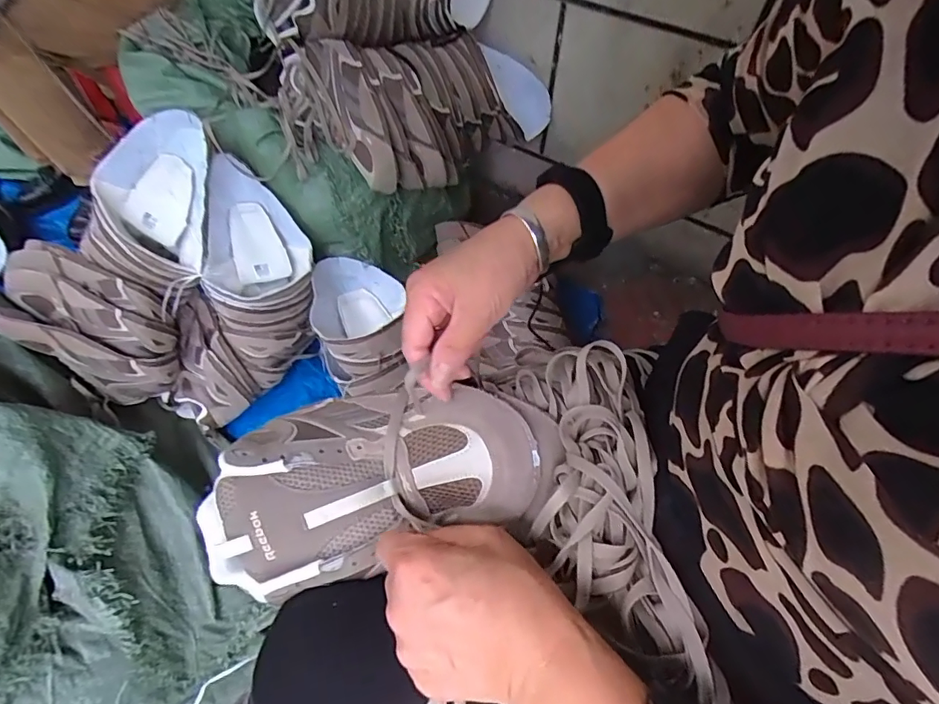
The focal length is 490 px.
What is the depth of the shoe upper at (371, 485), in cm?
33.9
